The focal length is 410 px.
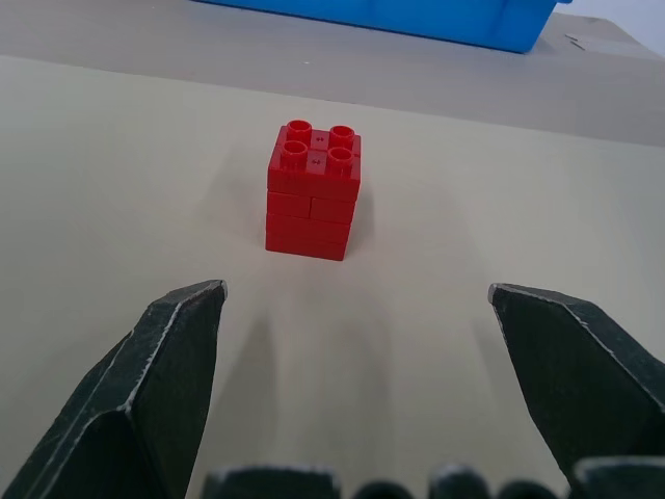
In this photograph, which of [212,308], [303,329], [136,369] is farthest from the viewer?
[303,329]

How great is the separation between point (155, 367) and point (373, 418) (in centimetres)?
6.8

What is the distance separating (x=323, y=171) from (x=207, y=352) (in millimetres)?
74

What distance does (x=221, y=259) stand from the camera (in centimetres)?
14.9

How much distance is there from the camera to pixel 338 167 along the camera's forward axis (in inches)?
5.31

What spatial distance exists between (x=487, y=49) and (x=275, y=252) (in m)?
0.350

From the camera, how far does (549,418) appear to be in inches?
3.15

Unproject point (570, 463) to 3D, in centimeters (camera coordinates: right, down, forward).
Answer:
(4.3, 3.8, 7.3)

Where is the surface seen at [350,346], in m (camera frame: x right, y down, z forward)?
(0.007, 0.030, 0.128)

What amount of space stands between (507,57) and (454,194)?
263mm

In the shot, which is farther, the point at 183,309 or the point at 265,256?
the point at 265,256

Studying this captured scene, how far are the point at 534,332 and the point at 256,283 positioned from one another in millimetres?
89

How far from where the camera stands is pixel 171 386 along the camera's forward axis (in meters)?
0.067

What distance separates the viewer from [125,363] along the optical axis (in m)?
0.063

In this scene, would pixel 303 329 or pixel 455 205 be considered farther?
pixel 455 205

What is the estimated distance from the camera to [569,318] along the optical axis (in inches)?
2.93

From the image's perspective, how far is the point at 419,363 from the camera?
125 millimetres

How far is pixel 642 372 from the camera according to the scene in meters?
0.061

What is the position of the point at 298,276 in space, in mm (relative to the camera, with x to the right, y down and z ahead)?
(-11, 9, 148)

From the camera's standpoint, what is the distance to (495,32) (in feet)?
1.265

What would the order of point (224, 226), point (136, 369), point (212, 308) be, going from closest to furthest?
point (136, 369)
point (212, 308)
point (224, 226)

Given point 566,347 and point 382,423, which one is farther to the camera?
point 382,423

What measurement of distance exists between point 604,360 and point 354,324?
0.254 feet
